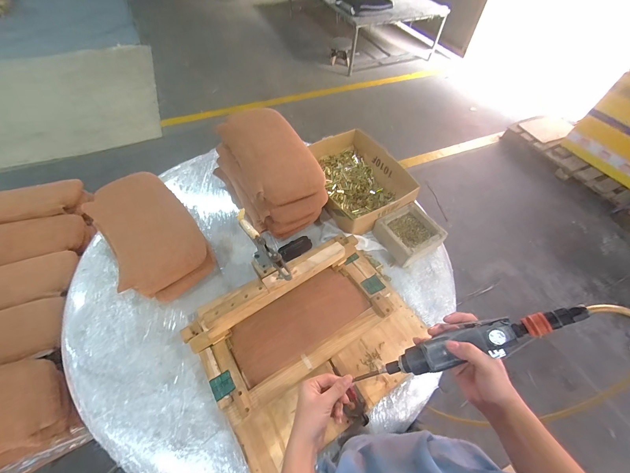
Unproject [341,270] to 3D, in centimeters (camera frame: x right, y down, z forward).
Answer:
(8.0, 10.0, 81.5)

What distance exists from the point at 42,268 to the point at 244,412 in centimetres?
106.1

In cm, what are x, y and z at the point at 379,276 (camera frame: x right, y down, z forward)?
(20.1, 12.6, 85.8)

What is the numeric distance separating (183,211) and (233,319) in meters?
0.398

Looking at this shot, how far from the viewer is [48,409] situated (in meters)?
0.803

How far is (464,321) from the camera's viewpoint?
429mm

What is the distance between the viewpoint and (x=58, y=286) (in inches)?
42.69

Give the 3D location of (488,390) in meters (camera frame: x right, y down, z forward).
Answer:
(0.242, 0.214, 0.385)

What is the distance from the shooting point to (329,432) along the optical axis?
0.611 meters

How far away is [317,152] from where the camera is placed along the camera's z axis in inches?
43.91

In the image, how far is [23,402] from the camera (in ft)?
2.580

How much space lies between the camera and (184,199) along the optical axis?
104.2 centimetres

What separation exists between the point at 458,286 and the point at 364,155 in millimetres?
1062

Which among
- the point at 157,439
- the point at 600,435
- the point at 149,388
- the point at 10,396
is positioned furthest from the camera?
the point at 600,435

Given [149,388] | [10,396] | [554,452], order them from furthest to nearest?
[10,396]
[149,388]
[554,452]

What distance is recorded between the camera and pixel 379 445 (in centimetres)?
43.0

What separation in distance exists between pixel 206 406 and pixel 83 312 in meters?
0.459

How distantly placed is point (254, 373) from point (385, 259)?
51.2 cm

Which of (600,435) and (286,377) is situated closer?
(286,377)

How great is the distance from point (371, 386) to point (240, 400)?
30.9cm

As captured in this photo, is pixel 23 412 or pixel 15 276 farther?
pixel 15 276

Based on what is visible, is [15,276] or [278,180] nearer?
[278,180]

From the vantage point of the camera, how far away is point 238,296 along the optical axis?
2.212 ft
